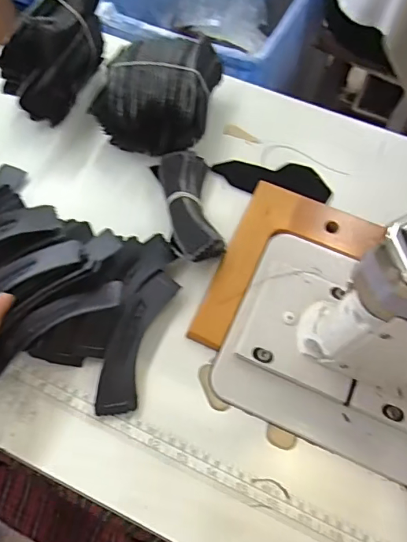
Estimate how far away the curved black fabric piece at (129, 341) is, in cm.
41.0
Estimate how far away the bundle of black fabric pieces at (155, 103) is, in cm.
54.0
